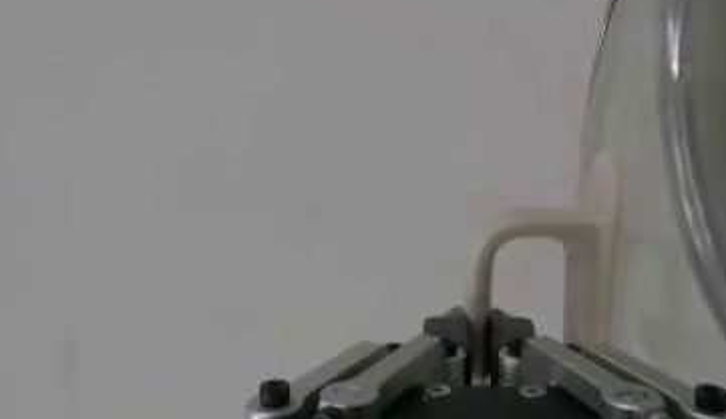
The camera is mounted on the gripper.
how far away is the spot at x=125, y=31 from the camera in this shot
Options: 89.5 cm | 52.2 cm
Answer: 52.2 cm
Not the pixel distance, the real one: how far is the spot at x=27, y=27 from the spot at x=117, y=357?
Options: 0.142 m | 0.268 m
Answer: 0.268 m
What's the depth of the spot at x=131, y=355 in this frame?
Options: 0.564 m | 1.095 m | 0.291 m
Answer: 0.564 m
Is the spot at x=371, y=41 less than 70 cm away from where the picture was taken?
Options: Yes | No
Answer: Yes
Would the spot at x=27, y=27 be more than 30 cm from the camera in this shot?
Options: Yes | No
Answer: Yes
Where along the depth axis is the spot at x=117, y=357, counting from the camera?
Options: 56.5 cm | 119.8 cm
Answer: 56.5 cm
